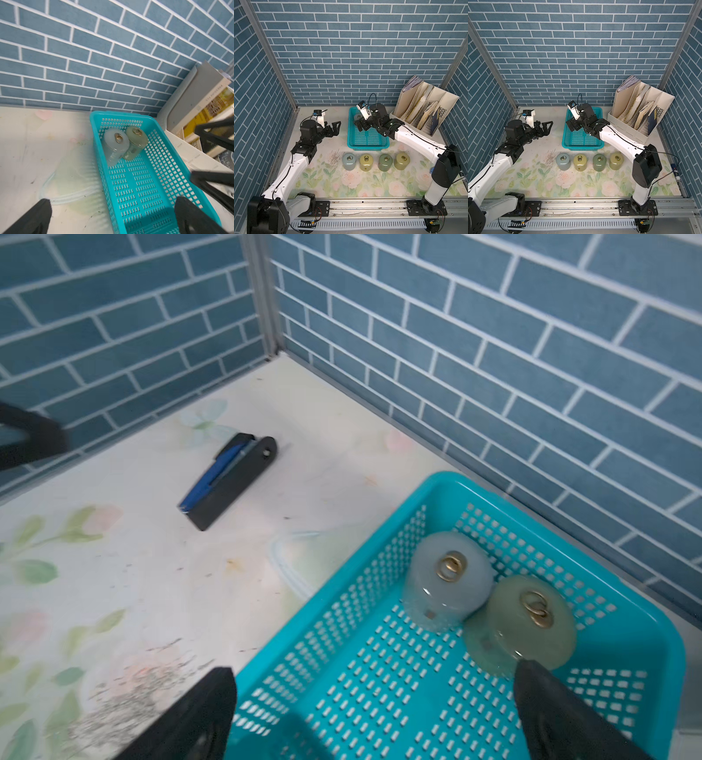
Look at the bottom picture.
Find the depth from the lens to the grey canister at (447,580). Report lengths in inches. Roughly 11.1in
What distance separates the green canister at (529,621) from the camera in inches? Roughly 10.4in
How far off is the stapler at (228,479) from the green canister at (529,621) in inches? Roughly 15.4in
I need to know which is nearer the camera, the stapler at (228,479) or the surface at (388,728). The surface at (388,728)
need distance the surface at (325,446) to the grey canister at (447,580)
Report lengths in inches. Roughly 12.0in
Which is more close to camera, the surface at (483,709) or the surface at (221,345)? The surface at (483,709)
